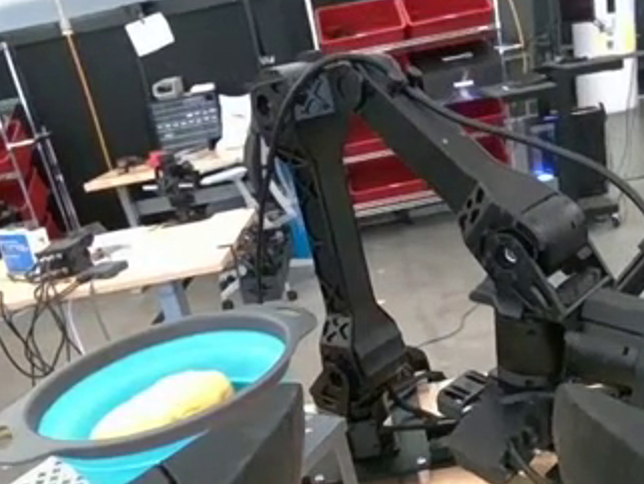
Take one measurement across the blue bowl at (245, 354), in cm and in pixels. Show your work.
Real size ≈ 23.2 cm
Edges: (25, 462), (306, 311)
Size in the image = √((306 - 25)² + (462 - 311)²) = 319 px
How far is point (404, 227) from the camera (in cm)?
459.4
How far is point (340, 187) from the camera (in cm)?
60.1
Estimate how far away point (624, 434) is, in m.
0.084
